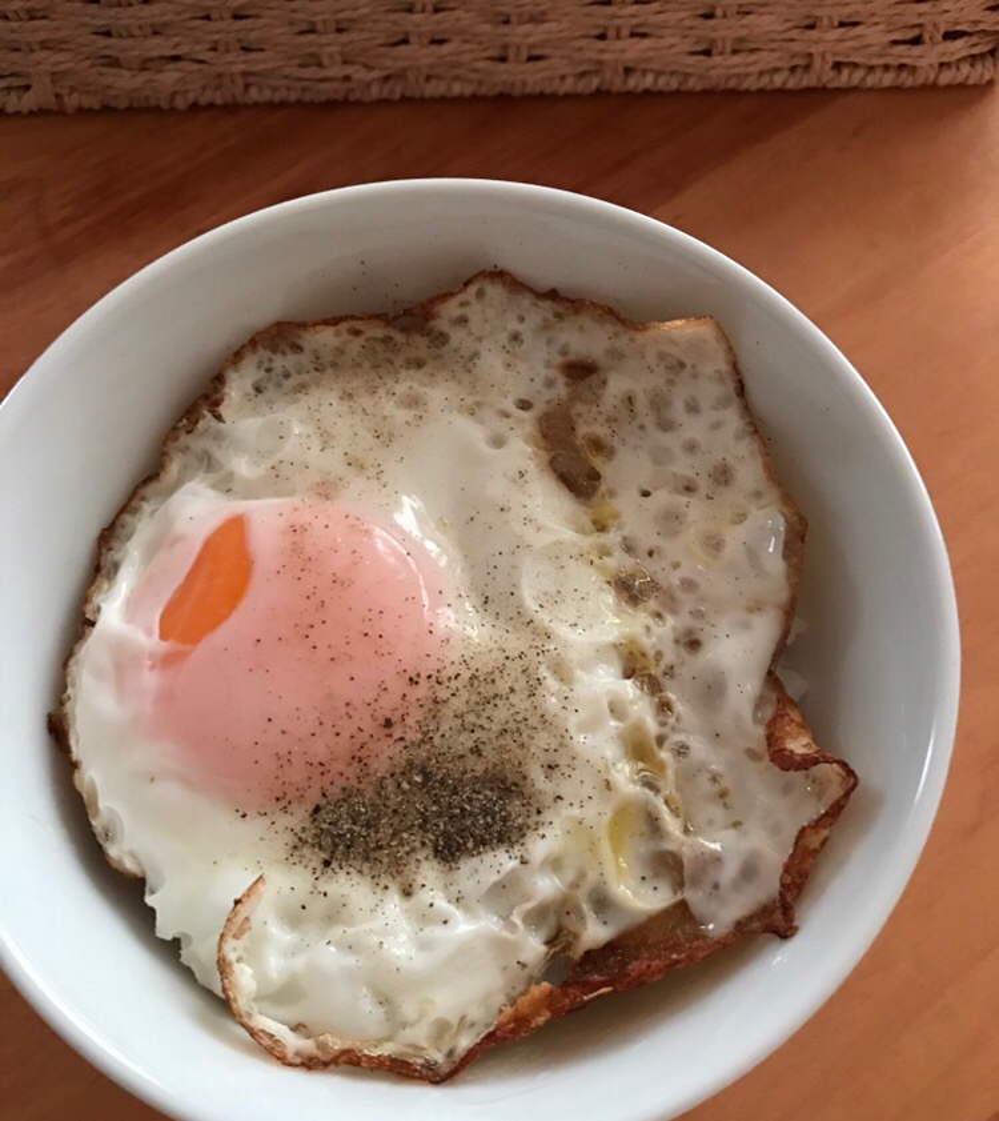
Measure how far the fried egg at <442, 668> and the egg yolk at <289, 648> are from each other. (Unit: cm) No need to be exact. 2cm or so.
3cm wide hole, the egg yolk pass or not no
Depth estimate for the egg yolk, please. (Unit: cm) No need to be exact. The camera is 25cm from the egg yolk.
